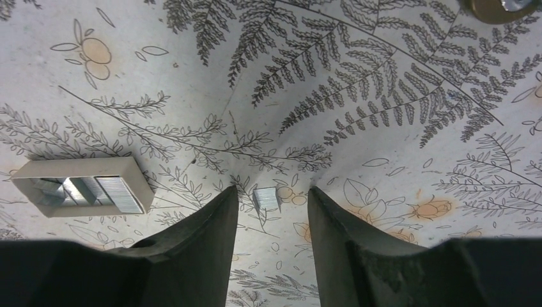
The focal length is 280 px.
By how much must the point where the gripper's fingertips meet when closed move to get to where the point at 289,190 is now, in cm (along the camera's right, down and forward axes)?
(0.9, 0.0, 0.1)

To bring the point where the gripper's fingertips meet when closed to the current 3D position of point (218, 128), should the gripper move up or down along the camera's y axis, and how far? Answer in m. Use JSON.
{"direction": "up", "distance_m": 0.031}

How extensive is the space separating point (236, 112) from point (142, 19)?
1.87 inches

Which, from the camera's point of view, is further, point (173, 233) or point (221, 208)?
point (221, 208)

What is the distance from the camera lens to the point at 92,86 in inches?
4.38

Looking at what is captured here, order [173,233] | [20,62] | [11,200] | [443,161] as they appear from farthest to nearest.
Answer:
[11,200]
[443,161]
[20,62]
[173,233]

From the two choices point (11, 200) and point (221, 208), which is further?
point (11, 200)

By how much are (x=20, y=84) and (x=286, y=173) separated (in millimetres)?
119

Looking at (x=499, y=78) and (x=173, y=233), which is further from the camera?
(x=499, y=78)

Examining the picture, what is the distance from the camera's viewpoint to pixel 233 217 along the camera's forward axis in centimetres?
13.2

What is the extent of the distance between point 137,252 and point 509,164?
0.552 ft

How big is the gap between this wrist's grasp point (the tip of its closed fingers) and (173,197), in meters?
0.056

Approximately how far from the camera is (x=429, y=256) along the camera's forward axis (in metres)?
0.038

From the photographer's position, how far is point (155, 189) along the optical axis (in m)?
0.151

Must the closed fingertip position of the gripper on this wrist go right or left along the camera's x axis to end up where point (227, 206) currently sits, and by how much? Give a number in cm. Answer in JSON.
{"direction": "left", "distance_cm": 1.8}

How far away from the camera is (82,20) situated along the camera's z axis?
0.313 ft

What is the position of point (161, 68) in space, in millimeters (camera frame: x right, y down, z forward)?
(-43, -34, 106)

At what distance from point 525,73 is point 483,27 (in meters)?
0.030

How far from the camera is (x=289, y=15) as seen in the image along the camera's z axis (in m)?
0.094

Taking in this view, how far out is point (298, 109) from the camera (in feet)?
0.388

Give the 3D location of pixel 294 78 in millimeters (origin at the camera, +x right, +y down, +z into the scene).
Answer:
(8, -31, 109)

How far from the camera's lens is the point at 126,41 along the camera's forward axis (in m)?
0.100

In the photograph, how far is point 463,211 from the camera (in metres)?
0.162

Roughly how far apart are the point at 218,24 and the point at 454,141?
0.115 m

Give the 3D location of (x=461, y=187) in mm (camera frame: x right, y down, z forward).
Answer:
(102, 17, 149)

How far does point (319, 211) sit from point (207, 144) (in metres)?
0.060

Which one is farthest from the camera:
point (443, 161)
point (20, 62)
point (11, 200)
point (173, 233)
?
point (11, 200)
